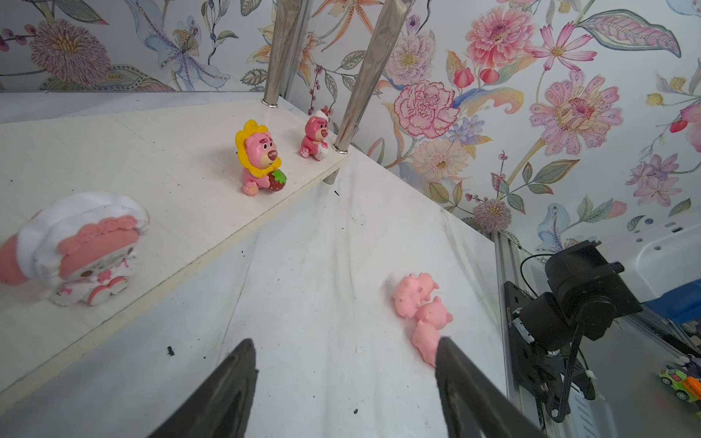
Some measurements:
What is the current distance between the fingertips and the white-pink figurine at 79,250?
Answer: Looks like 13.1 centimeters.
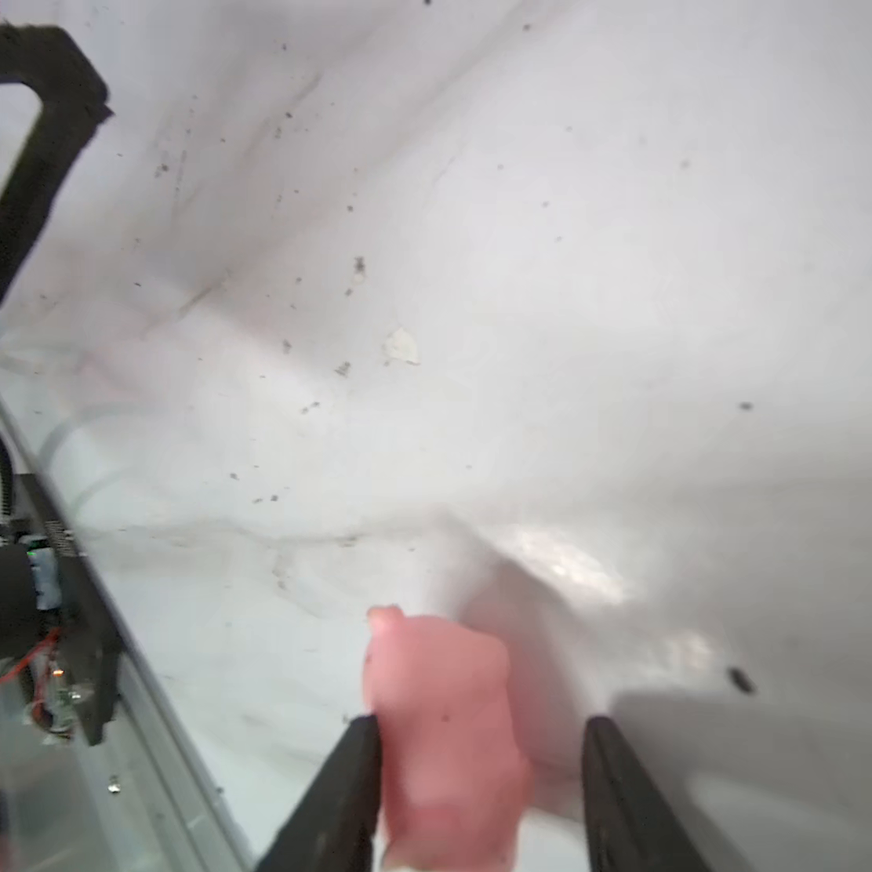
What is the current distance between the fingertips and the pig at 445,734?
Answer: Looks like 0.6 centimeters.
